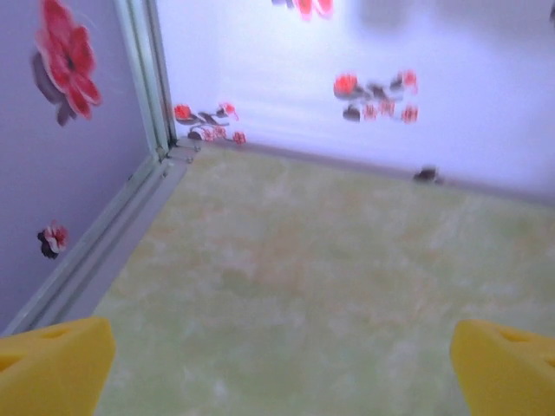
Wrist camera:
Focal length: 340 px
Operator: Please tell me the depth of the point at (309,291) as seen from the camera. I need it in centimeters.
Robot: About 33.5 cm.
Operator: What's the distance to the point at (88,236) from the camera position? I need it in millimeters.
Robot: Looks like 408 mm.
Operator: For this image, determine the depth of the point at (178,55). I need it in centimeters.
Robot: Depth: 46.0 cm.
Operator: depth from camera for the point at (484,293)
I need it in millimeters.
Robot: Its depth is about 346 mm.
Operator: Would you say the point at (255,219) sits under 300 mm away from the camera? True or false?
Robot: false
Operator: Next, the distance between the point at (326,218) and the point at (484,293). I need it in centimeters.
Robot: Close to 18.2 cm.
